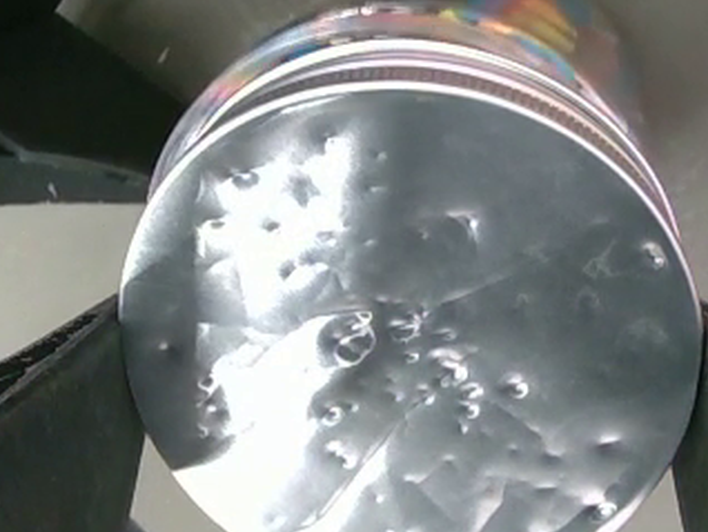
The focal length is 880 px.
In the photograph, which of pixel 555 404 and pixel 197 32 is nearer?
pixel 555 404

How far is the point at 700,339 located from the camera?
117 mm

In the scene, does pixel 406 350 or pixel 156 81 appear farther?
pixel 156 81

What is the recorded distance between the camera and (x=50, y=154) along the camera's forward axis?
18.6 cm

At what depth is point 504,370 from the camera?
4.78 inches

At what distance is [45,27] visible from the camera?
221 mm

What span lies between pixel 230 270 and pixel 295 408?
23 millimetres

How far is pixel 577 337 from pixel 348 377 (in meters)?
0.032

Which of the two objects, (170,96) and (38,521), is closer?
(38,521)

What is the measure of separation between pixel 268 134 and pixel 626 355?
57mm

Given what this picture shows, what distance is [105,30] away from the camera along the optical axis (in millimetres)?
240

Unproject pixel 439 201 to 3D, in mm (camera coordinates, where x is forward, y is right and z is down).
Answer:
(113, 11, -8)

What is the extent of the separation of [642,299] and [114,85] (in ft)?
0.499

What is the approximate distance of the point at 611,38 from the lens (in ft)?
0.625

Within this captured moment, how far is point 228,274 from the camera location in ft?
0.403

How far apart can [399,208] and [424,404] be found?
29mm

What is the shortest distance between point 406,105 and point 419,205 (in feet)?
0.044

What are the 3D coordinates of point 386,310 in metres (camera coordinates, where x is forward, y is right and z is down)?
(0.120, 0.005, 0.006)

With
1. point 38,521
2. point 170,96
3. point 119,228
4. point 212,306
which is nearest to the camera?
point 38,521

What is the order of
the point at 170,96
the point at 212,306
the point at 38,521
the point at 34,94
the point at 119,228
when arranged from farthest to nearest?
the point at 119,228, the point at 170,96, the point at 34,94, the point at 212,306, the point at 38,521

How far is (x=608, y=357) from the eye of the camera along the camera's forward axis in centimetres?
11.8

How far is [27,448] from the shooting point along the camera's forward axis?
0.101 metres

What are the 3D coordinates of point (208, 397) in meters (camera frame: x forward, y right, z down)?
(0.131, -0.021, 0.019)
